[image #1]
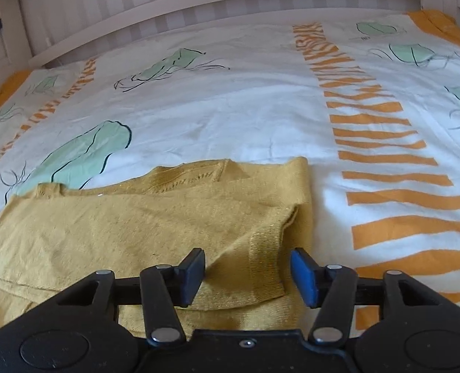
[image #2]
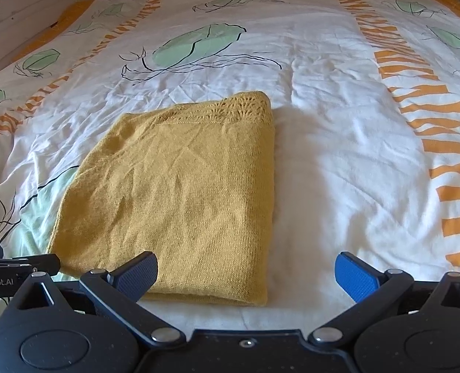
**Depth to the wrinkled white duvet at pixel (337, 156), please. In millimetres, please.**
241 mm

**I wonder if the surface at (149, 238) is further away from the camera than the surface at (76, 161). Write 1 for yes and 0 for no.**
0

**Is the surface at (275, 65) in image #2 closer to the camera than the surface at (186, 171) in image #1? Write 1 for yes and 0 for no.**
0

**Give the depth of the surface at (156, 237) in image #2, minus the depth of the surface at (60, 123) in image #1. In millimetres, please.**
-382 mm

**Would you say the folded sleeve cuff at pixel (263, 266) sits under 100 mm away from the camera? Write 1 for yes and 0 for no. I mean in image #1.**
0

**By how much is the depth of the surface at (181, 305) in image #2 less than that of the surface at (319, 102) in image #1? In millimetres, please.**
138 mm

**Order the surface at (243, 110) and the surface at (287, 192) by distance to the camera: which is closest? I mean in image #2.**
The surface at (287, 192)

